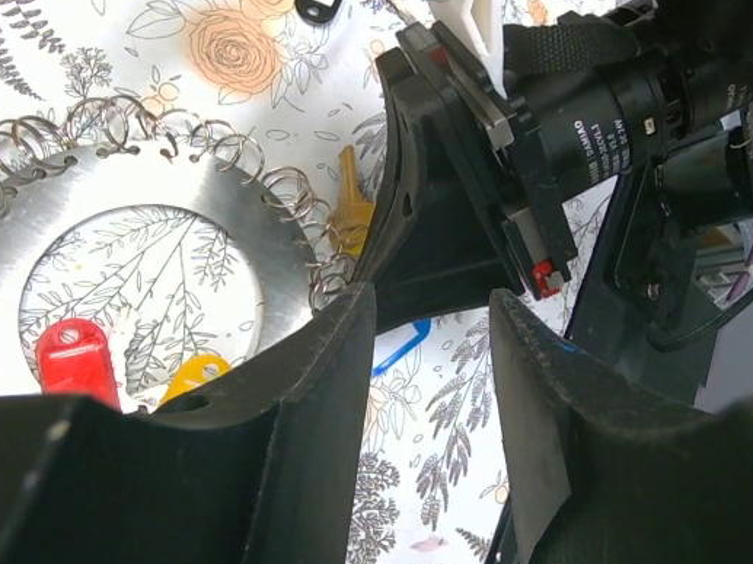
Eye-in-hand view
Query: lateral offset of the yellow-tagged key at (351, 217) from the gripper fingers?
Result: 4.0 cm left
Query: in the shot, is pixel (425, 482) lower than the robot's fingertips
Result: yes
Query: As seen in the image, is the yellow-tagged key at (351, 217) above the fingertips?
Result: yes
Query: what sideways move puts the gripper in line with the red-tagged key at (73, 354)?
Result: 12.9 cm left
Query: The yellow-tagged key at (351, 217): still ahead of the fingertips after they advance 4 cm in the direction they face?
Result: yes
